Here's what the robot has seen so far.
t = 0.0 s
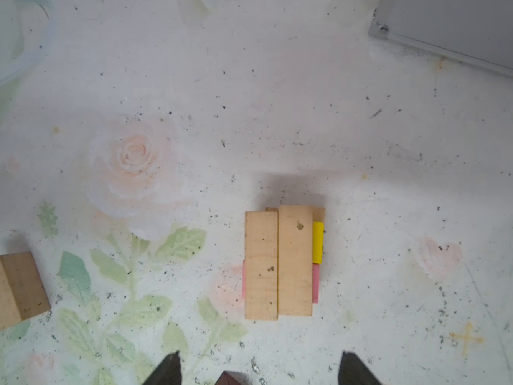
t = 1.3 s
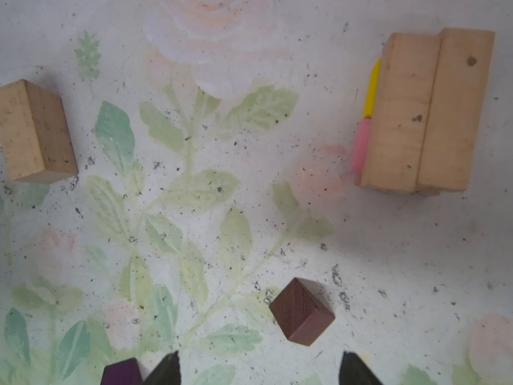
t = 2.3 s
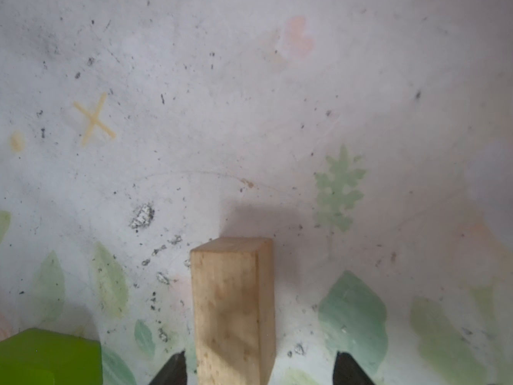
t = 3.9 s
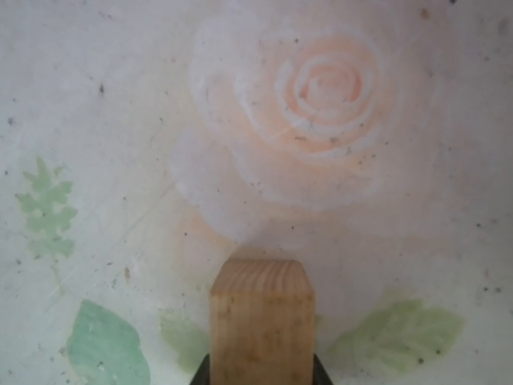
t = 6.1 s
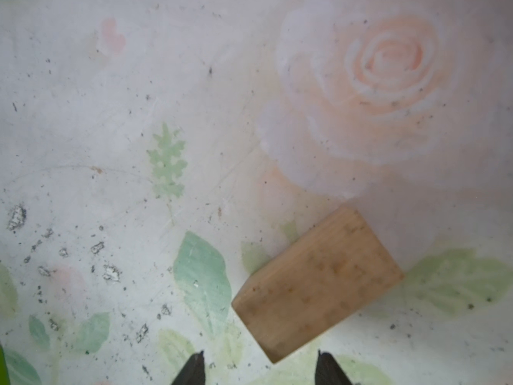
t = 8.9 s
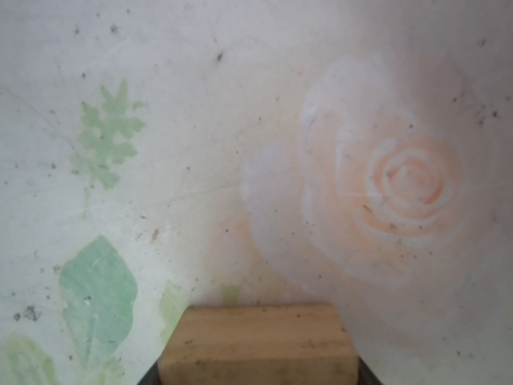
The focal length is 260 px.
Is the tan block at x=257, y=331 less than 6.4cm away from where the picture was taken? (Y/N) N.
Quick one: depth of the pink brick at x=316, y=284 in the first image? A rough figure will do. About 19cm.
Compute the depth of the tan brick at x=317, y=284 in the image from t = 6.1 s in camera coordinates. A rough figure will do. Roughly 10cm from the viewpoint.
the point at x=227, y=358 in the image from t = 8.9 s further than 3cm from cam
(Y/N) Y.
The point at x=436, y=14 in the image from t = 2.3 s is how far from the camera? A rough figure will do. Somewhere near 11cm.
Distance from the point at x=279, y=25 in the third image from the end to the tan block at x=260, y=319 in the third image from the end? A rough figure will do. I'd say 9cm.
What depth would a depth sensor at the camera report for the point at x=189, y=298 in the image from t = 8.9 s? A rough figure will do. Its depth is about 10cm.
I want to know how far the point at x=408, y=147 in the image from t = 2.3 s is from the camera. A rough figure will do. I'd say 11cm.
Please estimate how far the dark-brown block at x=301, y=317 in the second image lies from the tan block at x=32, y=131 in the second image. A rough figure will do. They're about 22cm apart.
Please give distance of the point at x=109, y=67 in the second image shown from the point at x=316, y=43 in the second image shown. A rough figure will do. It's about 16cm.
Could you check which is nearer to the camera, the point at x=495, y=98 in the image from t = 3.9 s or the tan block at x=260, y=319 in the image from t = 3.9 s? The closer one is the tan block at x=260, y=319 in the image from t = 3.9 s.
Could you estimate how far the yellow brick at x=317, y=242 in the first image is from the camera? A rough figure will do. It's about 19cm away.
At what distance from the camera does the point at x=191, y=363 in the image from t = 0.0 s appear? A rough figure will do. The depth is 23cm.
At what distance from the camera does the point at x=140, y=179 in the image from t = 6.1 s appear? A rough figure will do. Somewhere near 14cm.
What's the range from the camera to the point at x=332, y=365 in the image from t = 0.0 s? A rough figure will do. Close to 21cm.
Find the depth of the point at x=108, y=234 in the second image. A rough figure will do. I'd estimate 21cm.
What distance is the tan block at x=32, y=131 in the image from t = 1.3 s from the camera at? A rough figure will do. 19cm from the camera.
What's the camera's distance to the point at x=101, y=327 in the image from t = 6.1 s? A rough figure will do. 15cm.
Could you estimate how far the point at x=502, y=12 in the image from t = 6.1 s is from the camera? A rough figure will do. 10cm from the camera.
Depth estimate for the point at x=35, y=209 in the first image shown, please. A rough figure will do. Approximately 27cm.
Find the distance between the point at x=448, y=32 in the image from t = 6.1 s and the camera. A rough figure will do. Around 11cm.
